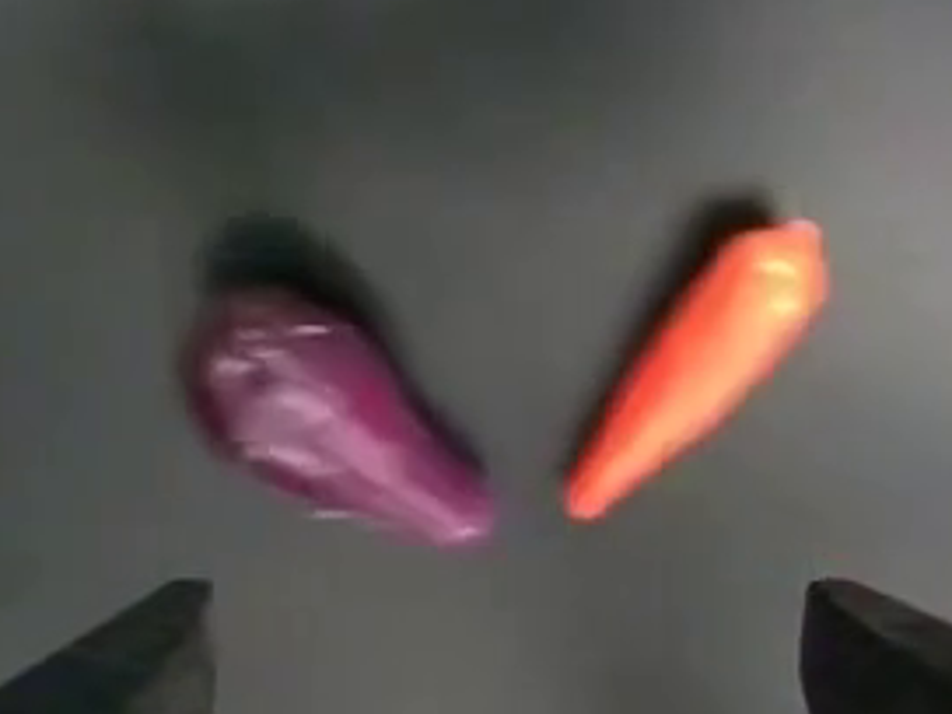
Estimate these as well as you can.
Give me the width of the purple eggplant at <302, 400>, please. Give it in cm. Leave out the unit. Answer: 2.3
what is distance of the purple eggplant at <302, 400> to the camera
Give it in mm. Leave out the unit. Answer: 155
